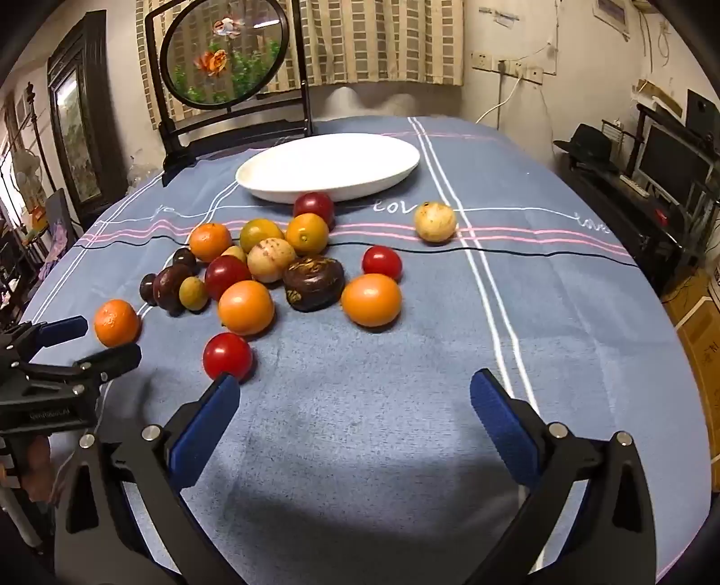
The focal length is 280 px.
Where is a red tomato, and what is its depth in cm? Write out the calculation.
Position in the image: (378, 261)
Edge pixels: (363, 257), (402, 266)
Span in the image = sqrt((402 - 363)^2 + (266 - 257)^2) = 40 px
Real span: about 2.9 cm
Distance = focal length * real span / span in the image = 280 * 2.9 / 40 = 20.3 cm
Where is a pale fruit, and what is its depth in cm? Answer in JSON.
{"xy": [436, 222], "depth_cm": 22.7}
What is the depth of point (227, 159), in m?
0.493
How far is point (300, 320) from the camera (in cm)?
19.1
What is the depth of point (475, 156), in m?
0.379
